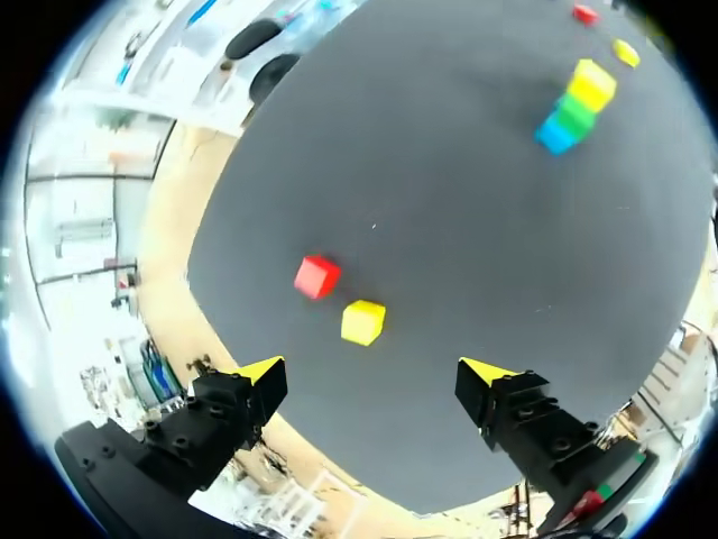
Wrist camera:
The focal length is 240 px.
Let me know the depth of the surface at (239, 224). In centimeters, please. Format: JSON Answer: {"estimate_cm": 29.4}
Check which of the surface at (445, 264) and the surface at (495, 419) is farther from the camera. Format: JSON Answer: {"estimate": "surface at (445, 264)"}
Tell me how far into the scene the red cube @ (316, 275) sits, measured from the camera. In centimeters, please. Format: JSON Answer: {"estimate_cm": 22.3}
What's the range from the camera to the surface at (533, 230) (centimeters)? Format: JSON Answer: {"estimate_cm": 17.6}
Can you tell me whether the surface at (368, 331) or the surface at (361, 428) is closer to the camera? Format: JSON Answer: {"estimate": "surface at (368, 331)"}
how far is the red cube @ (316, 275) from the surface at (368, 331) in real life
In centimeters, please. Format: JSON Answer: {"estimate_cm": 7.2}
